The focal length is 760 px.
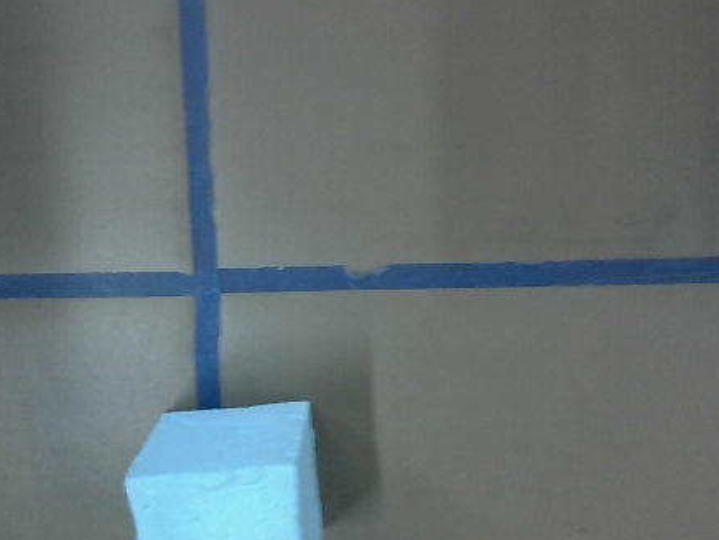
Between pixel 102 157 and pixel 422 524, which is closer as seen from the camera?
pixel 102 157

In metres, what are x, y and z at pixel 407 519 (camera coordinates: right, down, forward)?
(0.020, 0.104, 0.315)

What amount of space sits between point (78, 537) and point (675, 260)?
0.268 m

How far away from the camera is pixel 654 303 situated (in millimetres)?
295

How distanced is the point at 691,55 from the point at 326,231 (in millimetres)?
143

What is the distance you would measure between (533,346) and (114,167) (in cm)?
17.5

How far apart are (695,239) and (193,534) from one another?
0.688ft

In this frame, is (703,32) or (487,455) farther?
(487,455)

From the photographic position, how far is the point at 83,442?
30.8 cm

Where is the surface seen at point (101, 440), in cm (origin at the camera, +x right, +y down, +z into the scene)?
(-10.7, 7.1, 30.8)

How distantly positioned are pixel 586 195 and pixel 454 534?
0.148 m

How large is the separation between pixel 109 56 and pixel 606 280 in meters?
0.202

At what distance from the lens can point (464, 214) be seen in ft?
0.945

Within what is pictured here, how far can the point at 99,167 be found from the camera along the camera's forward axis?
28.4 cm

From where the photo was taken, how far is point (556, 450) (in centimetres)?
30.8

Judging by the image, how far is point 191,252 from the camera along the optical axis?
0.291 m

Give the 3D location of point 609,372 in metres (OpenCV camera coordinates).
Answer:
(0.097, 0.040, 0.301)

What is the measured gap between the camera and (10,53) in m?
0.275

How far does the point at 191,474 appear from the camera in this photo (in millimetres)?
249

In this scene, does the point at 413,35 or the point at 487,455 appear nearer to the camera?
the point at 413,35

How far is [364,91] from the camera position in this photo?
27.8 cm

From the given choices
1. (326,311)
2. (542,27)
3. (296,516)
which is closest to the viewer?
(296,516)

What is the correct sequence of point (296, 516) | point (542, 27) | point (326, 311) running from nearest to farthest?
point (296, 516) < point (542, 27) < point (326, 311)
